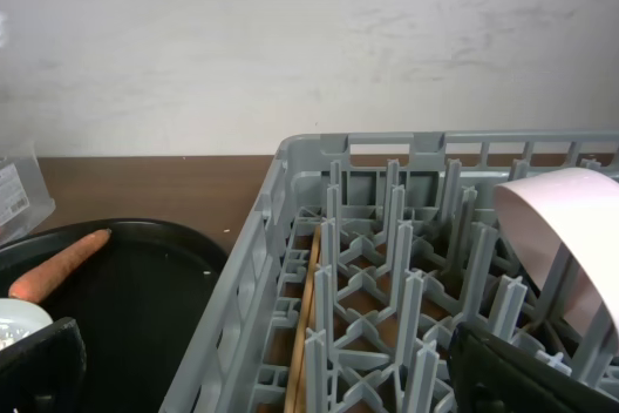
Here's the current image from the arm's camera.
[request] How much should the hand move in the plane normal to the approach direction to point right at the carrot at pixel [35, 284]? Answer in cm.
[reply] Left: 21.5 cm, down: 15.0 cm.
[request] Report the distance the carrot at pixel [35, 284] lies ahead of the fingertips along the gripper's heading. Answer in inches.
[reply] 8.7 in.
